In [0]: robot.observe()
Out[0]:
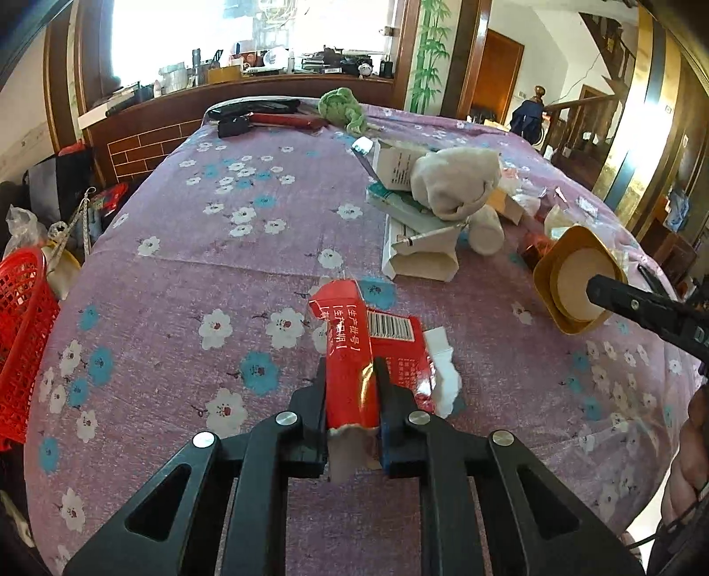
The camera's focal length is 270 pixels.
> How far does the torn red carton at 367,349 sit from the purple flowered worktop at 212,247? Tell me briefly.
About 15.4 centimetres apart.
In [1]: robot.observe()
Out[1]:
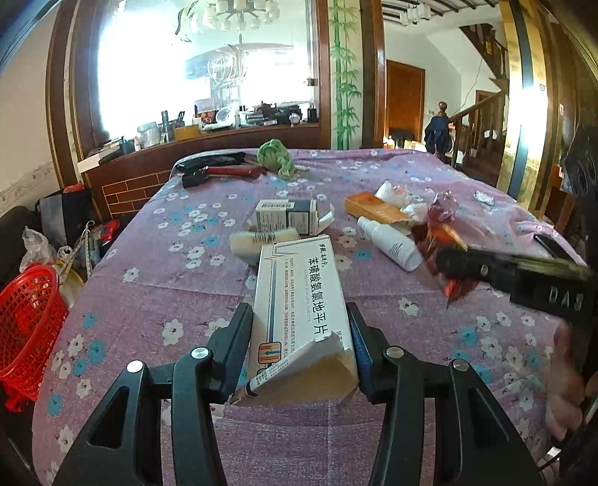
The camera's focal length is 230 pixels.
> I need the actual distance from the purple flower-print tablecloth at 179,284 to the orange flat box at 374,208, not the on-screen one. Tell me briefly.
Estimated: 26.3 centimetres.
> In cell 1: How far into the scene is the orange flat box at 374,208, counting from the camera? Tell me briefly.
30.3 centimetres.
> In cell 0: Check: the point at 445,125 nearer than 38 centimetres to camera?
no
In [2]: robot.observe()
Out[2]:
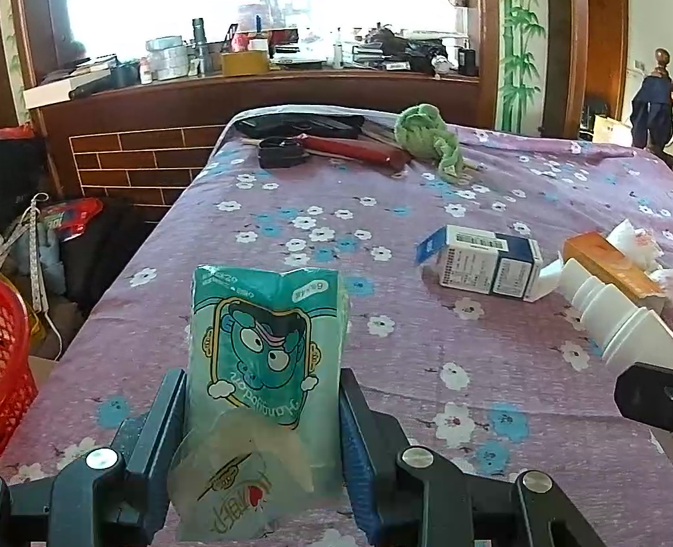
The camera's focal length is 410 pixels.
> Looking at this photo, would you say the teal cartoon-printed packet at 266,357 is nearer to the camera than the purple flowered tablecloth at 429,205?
yes
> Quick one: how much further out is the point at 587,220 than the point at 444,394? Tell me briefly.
19.8 centimetres behind.
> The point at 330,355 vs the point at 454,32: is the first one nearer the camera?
yes
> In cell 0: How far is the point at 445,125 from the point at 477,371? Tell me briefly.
Around 65.1 centimetres.
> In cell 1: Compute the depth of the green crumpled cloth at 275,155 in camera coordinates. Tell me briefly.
52.4 centimetres or so.
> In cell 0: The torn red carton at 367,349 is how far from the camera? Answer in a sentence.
It's about 10.4 centimetres away.
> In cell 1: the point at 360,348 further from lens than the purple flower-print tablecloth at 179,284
no
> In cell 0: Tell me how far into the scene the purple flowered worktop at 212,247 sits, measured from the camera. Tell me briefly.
19.0 centimetres from the camera.
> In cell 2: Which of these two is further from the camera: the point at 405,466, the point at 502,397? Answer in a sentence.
I think the point at 502,397.
